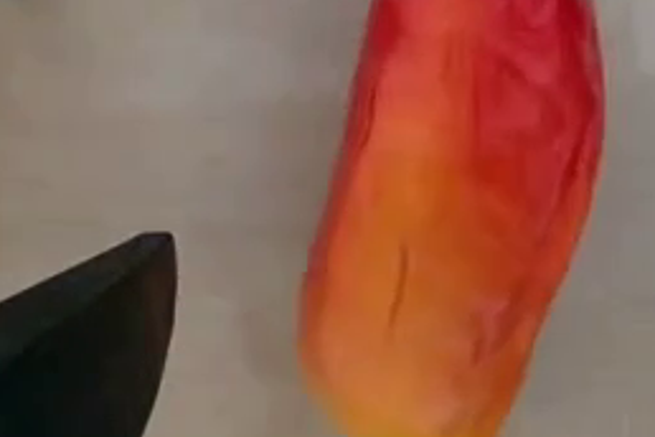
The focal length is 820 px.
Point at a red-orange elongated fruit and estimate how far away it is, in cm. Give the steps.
Location: (458, 189)
Edges: (339, 165), (585, 225)
Apparent span = sqrt((585 - 339)^2 + (225 - 165)^2) = 253 px
Physical span ≈ 5.1 cm
Depth = focal length * physical span / apparent span = 820 * 5.1 / 253 = 16.5 cm
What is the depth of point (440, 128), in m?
0.158
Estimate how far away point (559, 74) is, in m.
0.161
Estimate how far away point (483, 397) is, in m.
0.166
